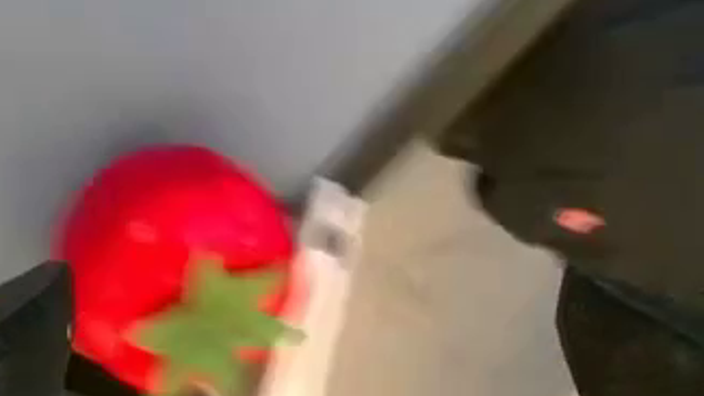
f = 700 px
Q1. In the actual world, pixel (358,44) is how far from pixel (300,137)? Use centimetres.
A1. about 3.7 cm

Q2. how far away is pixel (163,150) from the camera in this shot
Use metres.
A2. about 0.199 m

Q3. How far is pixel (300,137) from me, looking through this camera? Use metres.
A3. about 0.241 m

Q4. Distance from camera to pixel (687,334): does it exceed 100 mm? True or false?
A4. false

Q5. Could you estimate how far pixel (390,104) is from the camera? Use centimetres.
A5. about 24.8 cm

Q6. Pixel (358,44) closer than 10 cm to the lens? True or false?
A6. false

